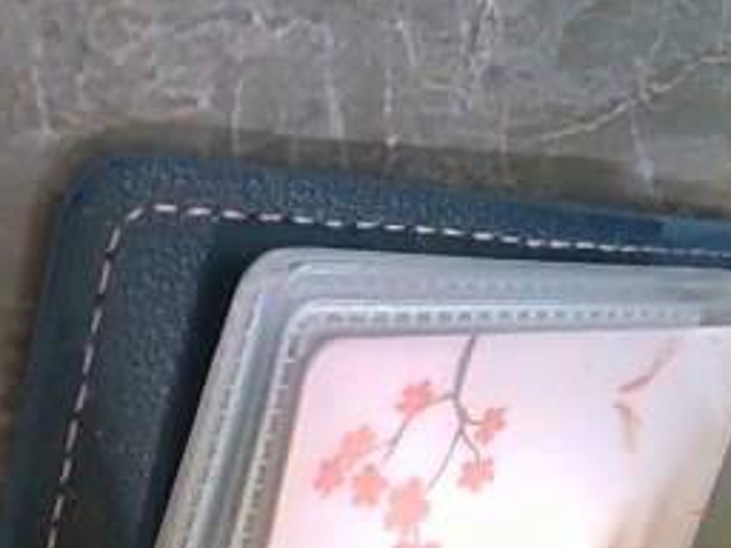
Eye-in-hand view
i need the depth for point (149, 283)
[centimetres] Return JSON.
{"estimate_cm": 7.7}

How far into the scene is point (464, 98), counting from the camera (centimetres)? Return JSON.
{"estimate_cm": 9.3}

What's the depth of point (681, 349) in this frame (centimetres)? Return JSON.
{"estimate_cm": 11.0}

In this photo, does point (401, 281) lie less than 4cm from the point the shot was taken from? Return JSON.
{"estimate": false}

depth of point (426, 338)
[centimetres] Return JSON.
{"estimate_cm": 8.9}

